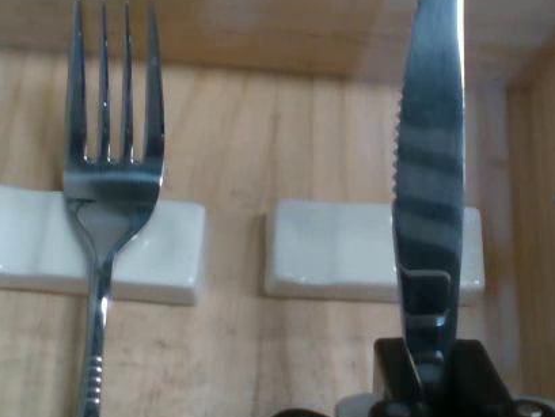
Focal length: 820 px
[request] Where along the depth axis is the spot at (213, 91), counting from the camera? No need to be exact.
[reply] 0.32 m
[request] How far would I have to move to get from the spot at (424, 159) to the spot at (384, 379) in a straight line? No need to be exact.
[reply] 0.05 m
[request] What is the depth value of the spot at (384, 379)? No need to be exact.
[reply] 0.16 m
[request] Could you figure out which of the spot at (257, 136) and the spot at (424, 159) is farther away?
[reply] The spot at (257, 136)
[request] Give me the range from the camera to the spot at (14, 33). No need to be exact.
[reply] 0.31 m
